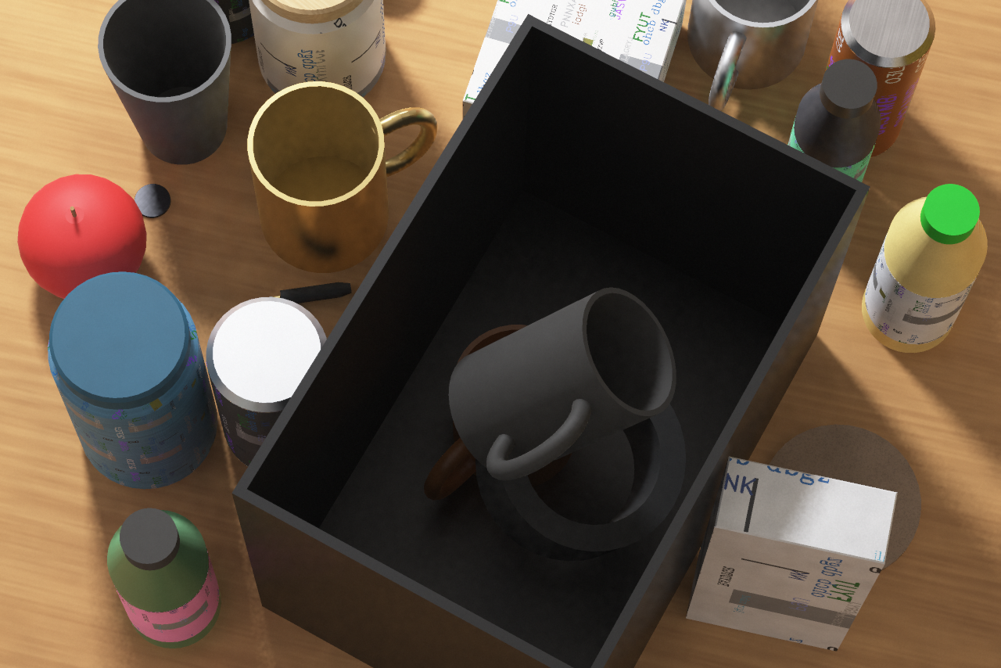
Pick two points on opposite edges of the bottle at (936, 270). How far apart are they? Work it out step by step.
Physical span ≈ 5.4 cm
Edge pixels: (881, 249), (972, 285)
Apparent span = √((972 - 881)² + (285 - 249)²) = 98 px
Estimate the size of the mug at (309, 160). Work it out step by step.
Physical span ≈ 9.3 cm
Edge pixels: (249, 129), (387, 202)
Apparent span = √((387 - 249)² + (202 - 129)²) = 156 px
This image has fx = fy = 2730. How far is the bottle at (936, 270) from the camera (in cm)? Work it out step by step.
Depth = focal length · physical span / apparent span = 2730 · 5.4 / 98 = 150.4 cm
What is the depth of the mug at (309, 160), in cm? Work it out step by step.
Depth = focal length · physical span / apparent span = 2730 · 9.3 / 156 = 162.8 cm
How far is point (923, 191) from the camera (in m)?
1.634
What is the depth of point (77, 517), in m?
1.557
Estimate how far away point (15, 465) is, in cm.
156.7
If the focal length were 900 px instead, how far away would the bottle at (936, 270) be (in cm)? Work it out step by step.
Depth = focal length · physical span / apparent span = 900 · 5.4 / 98 = 49.6 cm
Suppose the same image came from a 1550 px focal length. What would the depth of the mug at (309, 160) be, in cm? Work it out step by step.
Depth = focal length · physical span / apparent span = 1550 · 9.3 / 156 = 92.4 cm
